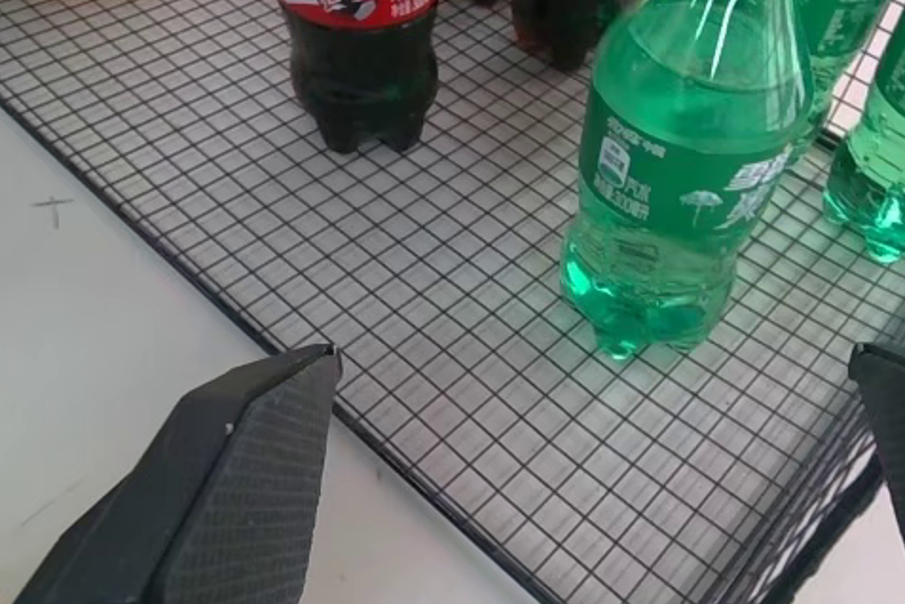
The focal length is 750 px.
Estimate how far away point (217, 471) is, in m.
0.067
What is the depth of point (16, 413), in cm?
24.4
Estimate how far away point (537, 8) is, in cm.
35.2
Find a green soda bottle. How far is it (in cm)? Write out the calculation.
Position in the image: (699, 103)
Endpoints: (592, 86), (802, 122)
Size in the image = √((802 − 592)² + (122 − 86)²) = 213 px
True size ≈ 5.9 cm
Distance = focal length × true size / size in the image = 750 × 5.9 / 213 = 20.8 cm
